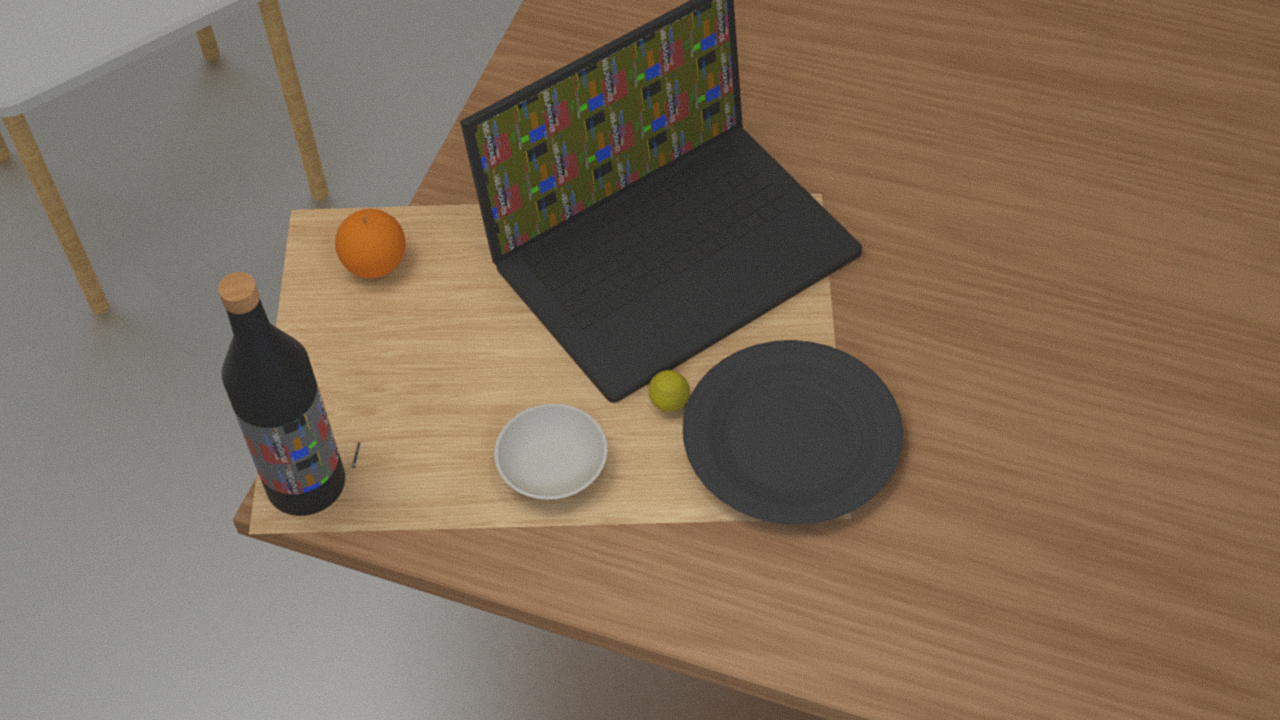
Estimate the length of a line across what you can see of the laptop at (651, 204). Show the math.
Physical size ≈ 30.4 cm
Endpoints: (575, 60), (721, 338)
Apparent size = √((721 - 575)² + (338 - 60)²) = 314 px
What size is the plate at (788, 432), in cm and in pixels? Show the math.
Physical size ≈ 20.5 cm
Endpoints: (683, 432), (902, 432)
Apparent size = 902 - 683 = 219 px
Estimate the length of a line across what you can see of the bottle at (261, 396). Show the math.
Physical size ≈ 7.4 cm
Endpoints: (232, 407), (315, 379)
Apparent size = √((315 - 232)² + (407 - 379)²) = 88 px
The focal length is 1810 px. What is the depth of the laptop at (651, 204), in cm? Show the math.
Depth = focal length · physical size / apparent size = 1810 · 30.4 / 314 = 175.2 cm
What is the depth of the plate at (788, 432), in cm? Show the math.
Depth = focal length · physical size / apparent size = 1810 · 20.5 / 219 = 169.4 cm
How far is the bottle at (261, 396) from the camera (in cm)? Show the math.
Depth = focal length · physical size / apparent size = 1810 · 7.4 / 88 = 152.2 cm
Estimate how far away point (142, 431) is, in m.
2.61
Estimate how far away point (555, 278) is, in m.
1.82
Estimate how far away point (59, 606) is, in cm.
245.1
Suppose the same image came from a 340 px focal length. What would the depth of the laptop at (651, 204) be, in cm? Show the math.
Depth = focal length · physical size / apparent size = 340 · 30.4 / 314 = 32.9 cm
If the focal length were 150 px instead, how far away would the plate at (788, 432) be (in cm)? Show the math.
Depth = focal length · physical size / apparent size = 150 · 20.5 / 219 = 14.0 cm
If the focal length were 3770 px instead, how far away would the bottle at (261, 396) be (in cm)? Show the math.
Depth = focal length · physical size / apparent size = 3770 · 7.4 / 88 = 317.0 cm
